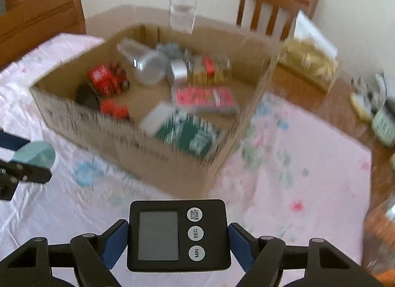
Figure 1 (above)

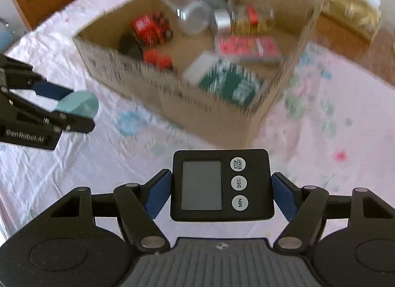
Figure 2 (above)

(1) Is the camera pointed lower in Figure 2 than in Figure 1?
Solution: yes
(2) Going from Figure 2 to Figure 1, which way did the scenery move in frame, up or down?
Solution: down
